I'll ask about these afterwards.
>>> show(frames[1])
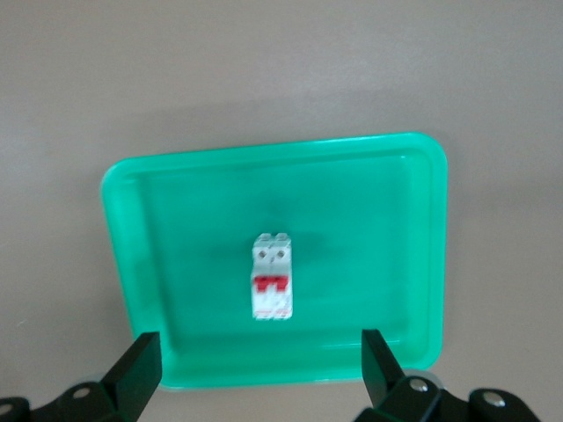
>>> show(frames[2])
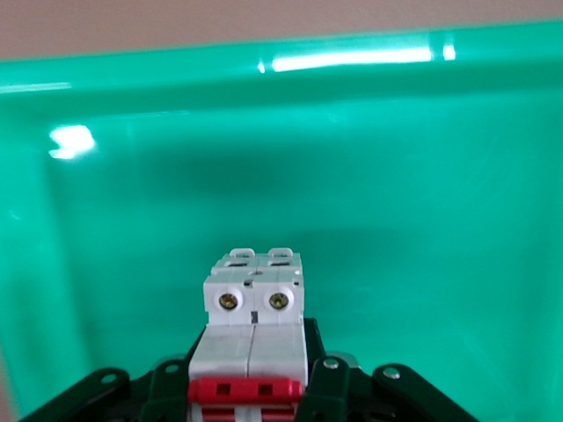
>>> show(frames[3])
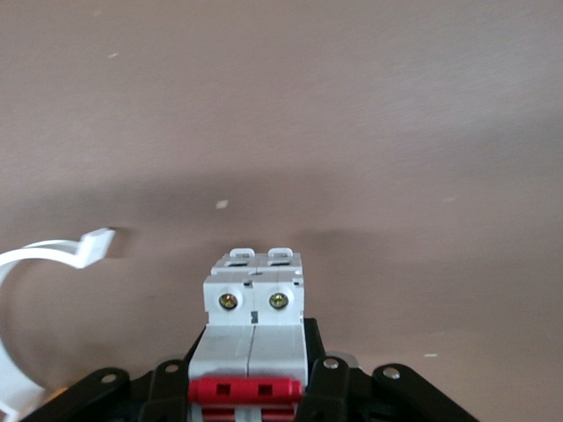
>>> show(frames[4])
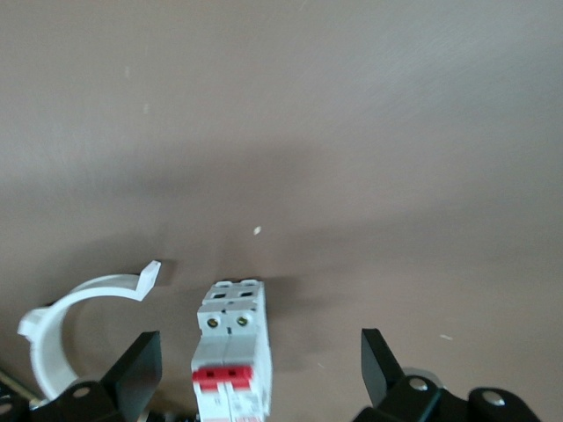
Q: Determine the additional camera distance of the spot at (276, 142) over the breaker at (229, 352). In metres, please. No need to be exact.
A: 0.03 m
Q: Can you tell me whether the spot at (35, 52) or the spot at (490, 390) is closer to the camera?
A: the spot at (490, 390)
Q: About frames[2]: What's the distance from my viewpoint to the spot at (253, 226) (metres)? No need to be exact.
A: 0.19 m
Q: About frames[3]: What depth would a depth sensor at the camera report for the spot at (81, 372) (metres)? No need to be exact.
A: 0.23 m
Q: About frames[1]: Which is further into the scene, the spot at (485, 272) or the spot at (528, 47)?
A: the spot at (485, 272)
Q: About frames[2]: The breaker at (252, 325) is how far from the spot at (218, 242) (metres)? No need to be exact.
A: 0.08 m
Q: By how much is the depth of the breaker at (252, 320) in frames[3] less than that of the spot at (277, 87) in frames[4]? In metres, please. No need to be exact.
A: 0.08 m
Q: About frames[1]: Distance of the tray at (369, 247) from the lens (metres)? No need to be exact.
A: 0.37 m
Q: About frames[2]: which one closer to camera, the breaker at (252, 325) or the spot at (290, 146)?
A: the breaker at (252, 325)
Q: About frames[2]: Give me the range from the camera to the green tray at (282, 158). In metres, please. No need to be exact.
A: 0.18 m
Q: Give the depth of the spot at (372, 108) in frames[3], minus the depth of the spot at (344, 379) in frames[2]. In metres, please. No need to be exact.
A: 0.08 m
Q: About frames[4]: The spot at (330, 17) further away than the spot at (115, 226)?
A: no
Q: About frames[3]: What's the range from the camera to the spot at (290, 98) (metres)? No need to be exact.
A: 0.19 m
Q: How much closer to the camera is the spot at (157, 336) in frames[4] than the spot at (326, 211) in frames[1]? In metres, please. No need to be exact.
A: 0.21 m
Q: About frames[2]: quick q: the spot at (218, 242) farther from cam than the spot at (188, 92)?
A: yes
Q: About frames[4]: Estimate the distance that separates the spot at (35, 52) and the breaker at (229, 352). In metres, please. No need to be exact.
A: 0.21 m
